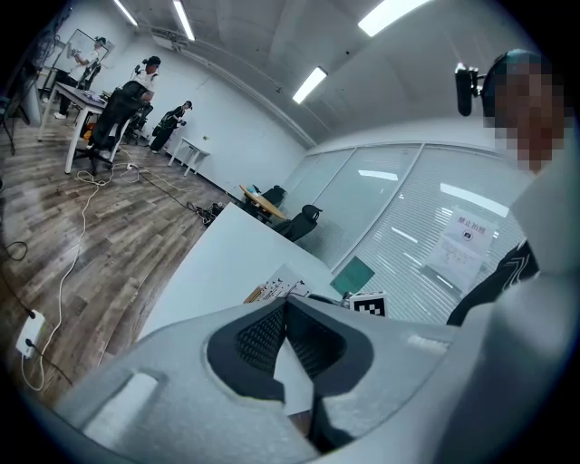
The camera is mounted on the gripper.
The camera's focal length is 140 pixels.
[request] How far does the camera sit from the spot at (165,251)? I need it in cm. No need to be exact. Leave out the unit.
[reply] 105
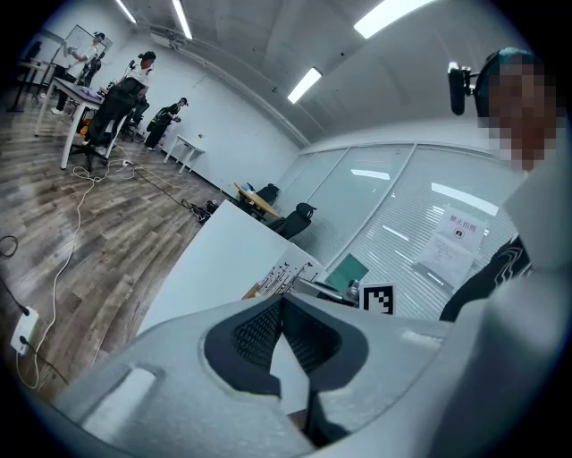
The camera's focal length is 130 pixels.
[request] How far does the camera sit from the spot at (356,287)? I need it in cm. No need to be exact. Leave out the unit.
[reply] 24
